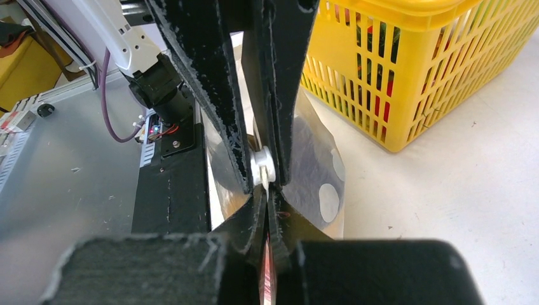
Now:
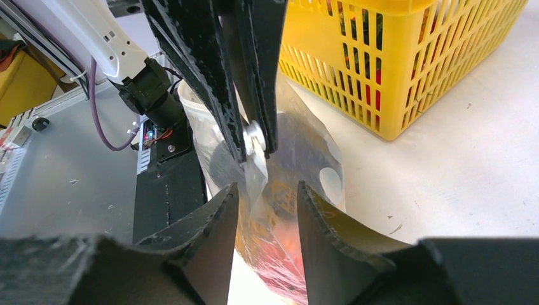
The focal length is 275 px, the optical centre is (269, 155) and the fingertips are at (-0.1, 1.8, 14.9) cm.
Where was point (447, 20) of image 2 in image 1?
[461, 39]
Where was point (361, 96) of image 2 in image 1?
[370, 107]
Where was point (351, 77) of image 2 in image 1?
[362, 88]
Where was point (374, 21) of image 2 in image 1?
[390, 34]
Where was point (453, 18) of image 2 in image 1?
[466, 38]
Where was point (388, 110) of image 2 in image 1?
[395, 122]
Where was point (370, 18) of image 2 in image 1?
[387, 31]
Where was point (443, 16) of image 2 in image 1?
[458, 35]
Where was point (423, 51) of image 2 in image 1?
[435, 67]
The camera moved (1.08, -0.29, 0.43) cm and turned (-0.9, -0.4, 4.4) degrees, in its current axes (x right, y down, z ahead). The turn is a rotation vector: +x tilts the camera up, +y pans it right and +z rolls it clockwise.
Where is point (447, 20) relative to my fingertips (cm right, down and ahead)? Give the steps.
Same point in image 1: (461, 39)
Lens distortion: small
Without the rotation = (461, 39) rotated by (0.9, 0.4, -4.4) degrees = (456, 19)
Shift in x = 456 - 447 = 9 px, too small to triangulate
Estimated depth ≈ 25.1 cm
Right of the camera ≈ 16.4 cm
Down from the camera ≈ -12.4 cm
From the fingertips = (right, down, depth) - fingertips = (16.4, -12.4, 25.1) - (-0.1, 1.8, 14.9) = (16.5, -14.2, 10.2) cm
Is that point where the fingertips would close? no
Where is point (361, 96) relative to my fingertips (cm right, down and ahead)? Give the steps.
Same point in image 1: (370, 107)
Lens distortion: small
Without the rotation = (370, 107) rotated by (0.9, 0.4, -4.4) degrees = (368, 95)
Shift in x = 368 - 361 = 7 px, too small to triangulate
Estimated depth ≈ 34.4 cm
Right of the camera = (x - centre x) × depth / focal length = (361 - 269) × 34.4 / 275 = 11.5 cm
Down from the camera = (y - centre y) × depth / focal length = (96 - 155) × 34.4 / 275 = -7.4 cm
From the fingertips = (right, down, depth) - fingertips = (11.5, -7.4, 34.4) - (-0.1, 1.8, 14.9) = (11.6, -9.2, 19.5) cm
Is that point where the fingertips would close? no
